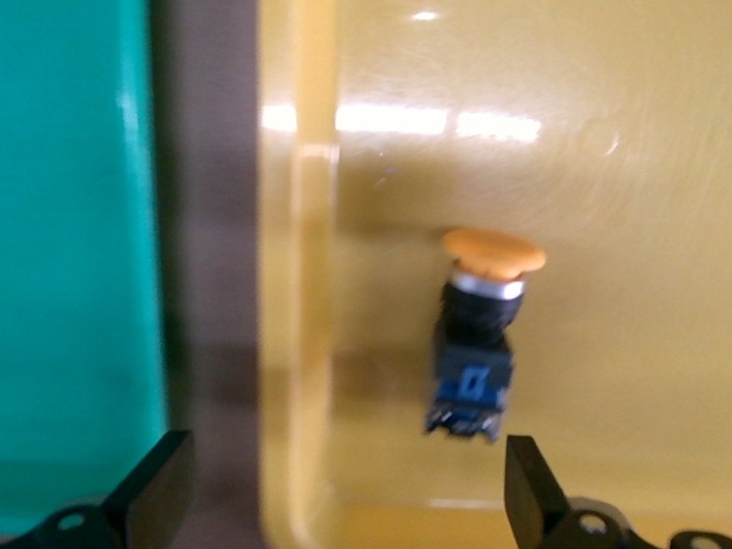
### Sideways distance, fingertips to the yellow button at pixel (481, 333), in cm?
right 4.6 cm

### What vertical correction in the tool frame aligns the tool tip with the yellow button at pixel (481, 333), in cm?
up 2.6 cm

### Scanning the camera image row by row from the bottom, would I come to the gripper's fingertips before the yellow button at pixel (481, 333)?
yes

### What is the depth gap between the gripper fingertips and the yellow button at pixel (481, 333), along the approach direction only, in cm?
4.1 cm

